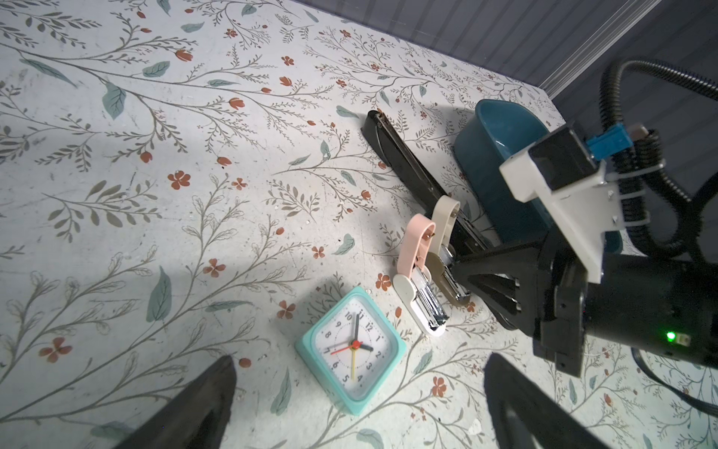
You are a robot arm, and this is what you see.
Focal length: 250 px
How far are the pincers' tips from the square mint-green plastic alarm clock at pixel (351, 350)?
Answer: 9.6 cm
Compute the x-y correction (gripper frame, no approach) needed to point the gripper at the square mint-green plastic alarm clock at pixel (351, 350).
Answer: 0.4 cm left; 7.1 cm down
